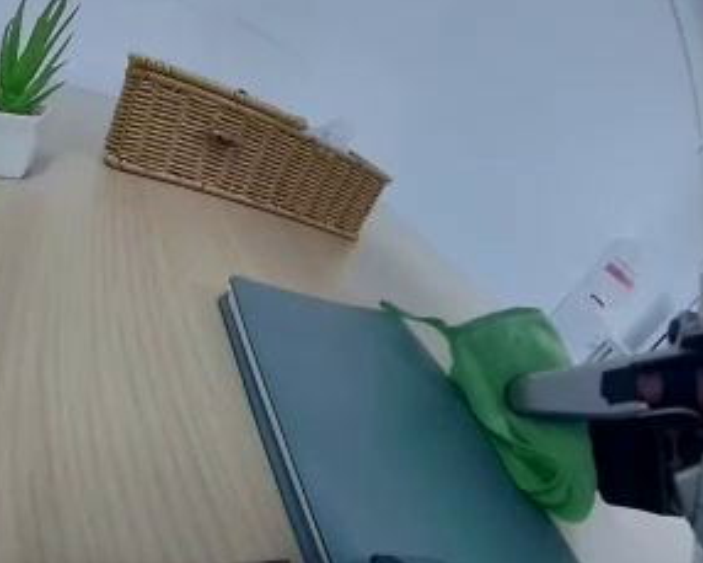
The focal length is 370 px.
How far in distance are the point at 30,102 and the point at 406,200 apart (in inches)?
40.68

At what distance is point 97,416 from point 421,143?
1.102 m

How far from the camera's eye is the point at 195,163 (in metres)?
0.340

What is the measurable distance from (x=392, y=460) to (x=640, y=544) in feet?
1.041

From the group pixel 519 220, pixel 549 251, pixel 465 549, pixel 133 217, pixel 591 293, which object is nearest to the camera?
pixel 465 549

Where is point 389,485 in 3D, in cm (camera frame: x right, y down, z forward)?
(1.7, 8.4, 13.7)

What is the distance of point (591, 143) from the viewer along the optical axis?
4.623ft

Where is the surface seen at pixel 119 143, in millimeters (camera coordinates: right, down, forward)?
(-203, -133, 299)

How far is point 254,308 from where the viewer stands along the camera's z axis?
0.195m

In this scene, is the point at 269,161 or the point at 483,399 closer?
the point at 483,399

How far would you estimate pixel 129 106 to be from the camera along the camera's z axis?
0.946 feet

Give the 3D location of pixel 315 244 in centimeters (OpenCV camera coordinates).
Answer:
(-3.7, -3.9, 38.9)

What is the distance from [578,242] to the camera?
5.677ft

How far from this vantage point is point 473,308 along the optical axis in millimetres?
526

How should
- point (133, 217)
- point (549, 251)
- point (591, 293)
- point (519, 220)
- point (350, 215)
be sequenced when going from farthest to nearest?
1. point (591, 293)
2. point (549, 251)
3. point (519, 220)
4. point (350, 215)
5. point (133, 217)

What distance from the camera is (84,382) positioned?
0.374 ft

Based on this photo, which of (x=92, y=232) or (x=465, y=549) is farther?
(x=92, y=232)

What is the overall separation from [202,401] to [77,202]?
7.40 inches

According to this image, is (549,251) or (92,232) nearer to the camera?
(92,232)

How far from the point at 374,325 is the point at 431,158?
38.31 inches

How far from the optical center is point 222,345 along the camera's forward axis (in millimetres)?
176

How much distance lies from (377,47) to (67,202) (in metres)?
0.872

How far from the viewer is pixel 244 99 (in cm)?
33.0
